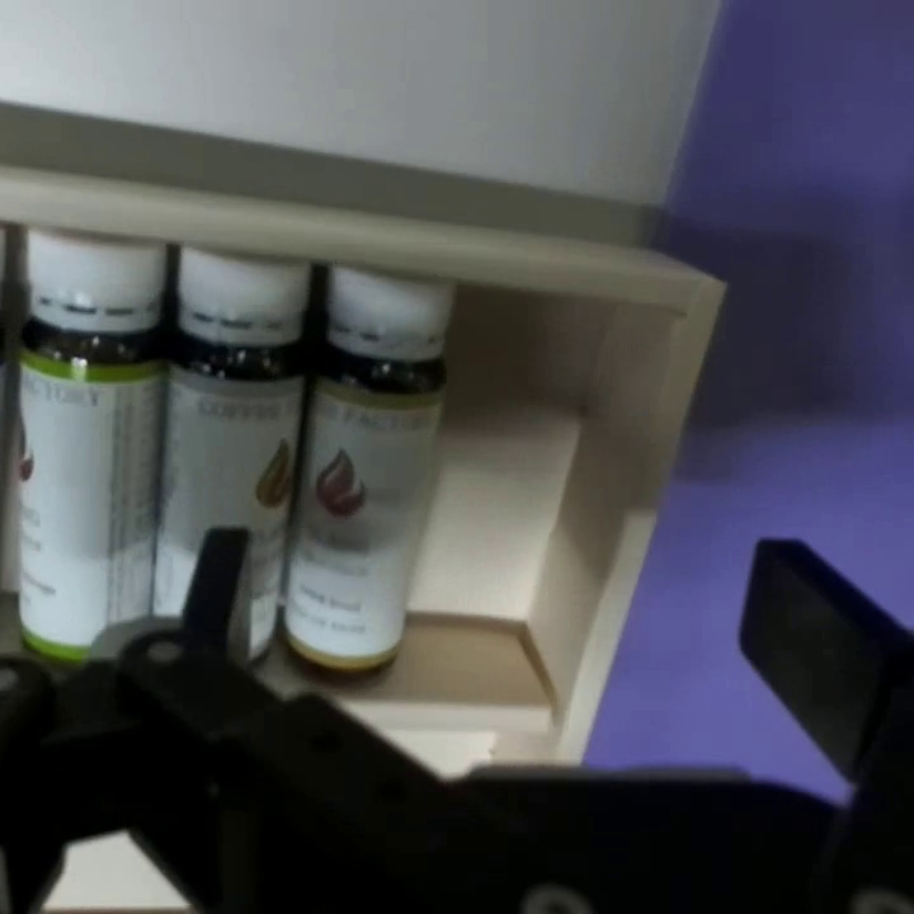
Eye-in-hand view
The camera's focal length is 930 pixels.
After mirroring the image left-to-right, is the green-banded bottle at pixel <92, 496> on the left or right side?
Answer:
right
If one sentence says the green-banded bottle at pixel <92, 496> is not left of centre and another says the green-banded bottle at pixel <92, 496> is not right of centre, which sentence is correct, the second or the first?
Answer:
the second
